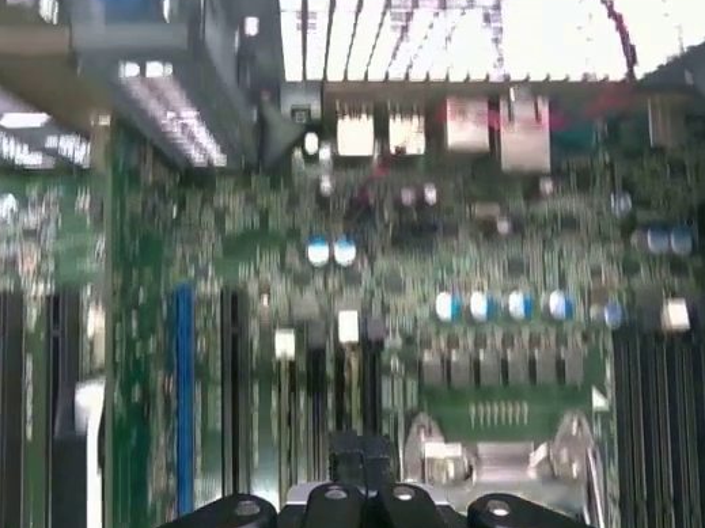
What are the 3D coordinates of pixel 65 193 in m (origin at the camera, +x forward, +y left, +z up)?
(0.191, 0.105, 0.026)

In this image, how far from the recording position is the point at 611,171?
210 mm

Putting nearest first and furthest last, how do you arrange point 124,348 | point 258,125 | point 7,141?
point 124,348 < point 7,141 < point 258,125

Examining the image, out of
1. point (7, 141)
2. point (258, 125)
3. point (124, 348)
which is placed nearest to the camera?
point (124, 348)

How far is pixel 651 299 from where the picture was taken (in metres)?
0.207

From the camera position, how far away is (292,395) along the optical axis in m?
0.194

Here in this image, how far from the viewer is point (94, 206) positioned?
191mm

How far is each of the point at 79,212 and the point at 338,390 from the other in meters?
0.115

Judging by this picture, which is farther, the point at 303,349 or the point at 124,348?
the point at 303,349

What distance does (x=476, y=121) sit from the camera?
17.7 centimetres

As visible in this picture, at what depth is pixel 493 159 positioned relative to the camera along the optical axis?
0.182 meters

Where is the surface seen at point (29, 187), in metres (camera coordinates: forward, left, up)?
(0.190, 0.119, 0.028)

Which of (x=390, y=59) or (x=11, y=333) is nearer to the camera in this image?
(x=390, y=59)

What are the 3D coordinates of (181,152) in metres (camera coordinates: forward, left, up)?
(0.165, 0.054, 0.035)

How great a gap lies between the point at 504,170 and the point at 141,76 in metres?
0.119

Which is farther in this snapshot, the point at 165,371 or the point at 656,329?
the point at 656,329

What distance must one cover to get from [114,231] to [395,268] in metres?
0.105

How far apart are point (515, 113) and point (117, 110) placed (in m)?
0.121

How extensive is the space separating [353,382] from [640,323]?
0.335 ft

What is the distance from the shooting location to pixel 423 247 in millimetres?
202

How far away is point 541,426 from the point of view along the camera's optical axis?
20.2 centimetres

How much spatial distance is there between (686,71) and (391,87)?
8.8 cm

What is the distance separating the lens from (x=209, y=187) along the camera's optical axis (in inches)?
7.73
